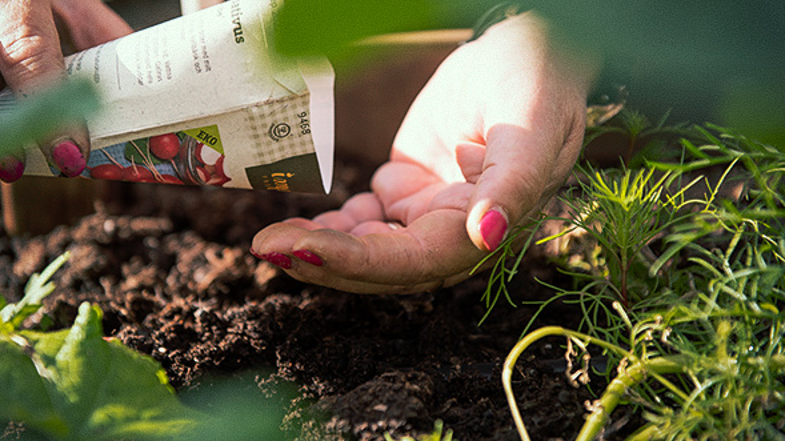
- measured depth of the broad green leaf at pixel (105, 385): 0.270m
